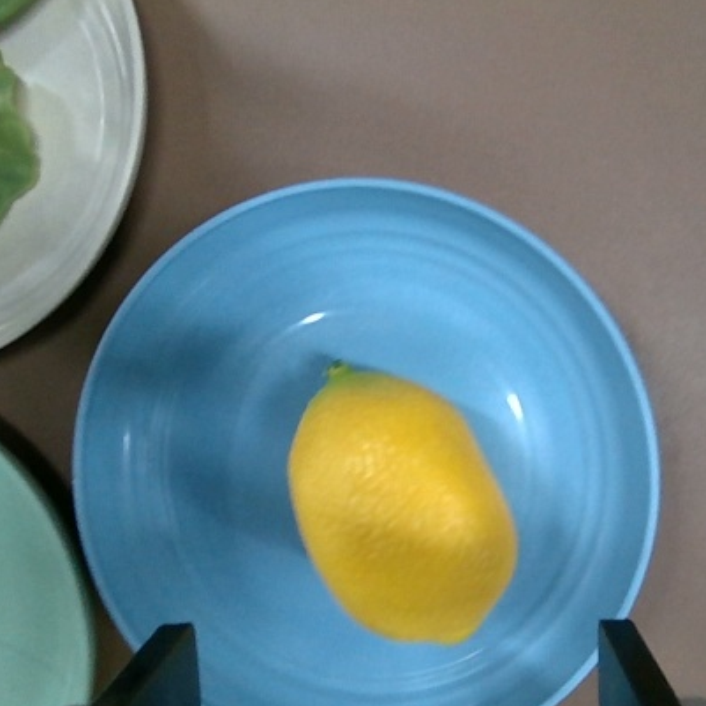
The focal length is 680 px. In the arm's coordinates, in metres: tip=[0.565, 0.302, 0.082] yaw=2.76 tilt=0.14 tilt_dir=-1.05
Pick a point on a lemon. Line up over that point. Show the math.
Lemon: pixel (402, 513)
Where the gripper would land: (413, 599)
Error right in the image ≈ -0.002 m
Error up in the image ≈ 0.025 m
Image right, in the arm's axes = (cos(yaw), sin(yaw)) = (cos(2.76), sin(2.76)) = (-0.928, 0.372)
Image up, in the arm's axes = (-sin(yaw), cos(yaw)) = (-0.372, -0.928)
Move = error right * image right + error up * image up = -0.002 * (-0.928, 0.372) + 0.025 * (-0.372, -0.928) = (-0.007, -0.024) m
Target = tip + move = (0.565, 0.302) + (-0.007, -0.024) = (0.558, 0.278) m
Distance to move = sqrt((-0.007)^2 + (-0.024)^2) = 0.025 m
Lined up to begin with (within 0.02 m)? 0.025 >= 0.02, so no
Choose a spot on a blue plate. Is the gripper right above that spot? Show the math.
Blue plate: pixel (402, 279)
Where the gripper would land: (413, 599)
Error right in the image ≈ -0.009 m
Error up in the image ≈ 0.093 m
Image right, in the arm's axes = (cos(yaw), sin(yaw)) = (cos(2.76), sin(2.76)) = (-0.928, 0.372)
Image up, in the arm's axes = (-sin(yaw), cos(yaw)) = (-0.372, -0.928)
Move = error right * image right + error up * image up = -0.009 * (-0.928, 0.372) + 0.093 * (-0.372, -0.928) = (-0.026, -0.090) m
Target = tip + move = (0.565, 0.302) + (-0.026, -0.090) = (0.539, 0.212) m
Distance to move = sqrt((-0.026)^2 + (-0.090)^2) = 0.094 m
Lined up (within 0.02 m)? 0.094 >= 0.02, so no
